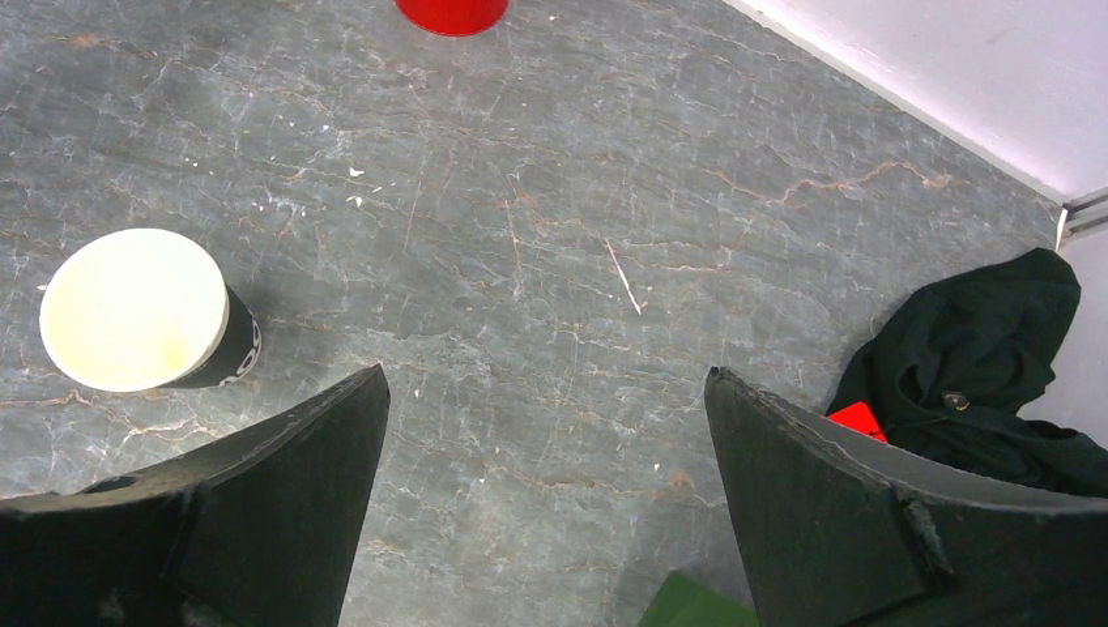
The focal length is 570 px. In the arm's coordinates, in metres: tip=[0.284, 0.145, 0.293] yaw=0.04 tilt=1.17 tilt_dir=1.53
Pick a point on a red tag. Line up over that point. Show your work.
Red tag: at (856, 412)
Spot straight below the gripper: (483, 439)
Gap right in the picture ~ 0.287 m
Gap up in the picture ~ 0.021 m
Picture right, in the arm's axes = (cos(yaw), sin(yaw)) = (cos(0.04), sin(0.04)) = (0.999, 0.040)
Picture up, in the arm's axes = (-sin(yaw), cos(yaw)) = (-0.040, 0.999)
Move = gap right * picture right + gap up * picture up = 0.287 * (0.999, 0.040) + 0.021 * (-0.040, 0.999) = (0.286, 0.032) m
Goal = tip + move = (0.284, 0.145) + (0.286, 0.032) = (0.570, 0.177) m
Length of the move = sqrt(0.286**2 + 0.032**2) = 0.288 m
Already lined up (within 0.02 m)? 0.288 >= 0.02, so no
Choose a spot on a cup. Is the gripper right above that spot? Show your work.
Cup: at (148, 325)
Spot straight below the gripper: (483, 439)
Gap right in the picture ~ -0.186 m
Gap up in the picture ~ 0.050 m
Picture right, in the arm's axes = (cos(yaw), sin(yaw)) = (cos(0.04), sin(0.04)) = (0.999, 0.040)
Picture up, in the arm's axes = (-sin(yaw), cos(yaw)) = (-0.040, 0.999)
Move = gap right * picture right + gap up * picture up = -0.186 * (0.999, 0.040) + 0.050 * (-0.040, 0.999) = (-0.188, 0.043) m
Goal = tip + move = (0.284, 0.145) + (-0.188, 0.043) = (0.096, 0.188) m
Length of the move = sqrt((-0.188)**2 + 0.043**2) = 0.193 m
Lined up (within 0.02 m)? 0.193 >= 0.02, so no
